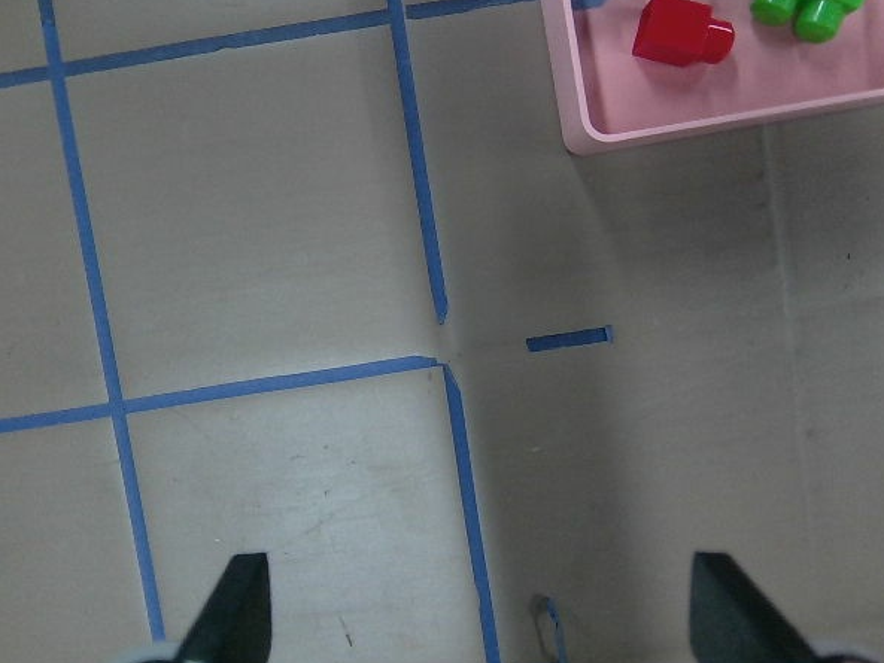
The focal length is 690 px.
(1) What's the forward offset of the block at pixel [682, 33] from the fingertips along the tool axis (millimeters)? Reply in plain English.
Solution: The approach depth from the fingertips to the block at pixel [682, 33] is about 302 mm.
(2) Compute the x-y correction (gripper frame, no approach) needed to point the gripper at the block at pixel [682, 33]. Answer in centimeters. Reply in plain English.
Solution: Aligning the claw with the block at pixel [682, 33] in the end effector's frame takes 14.3 cm right and 20.3 cm up.
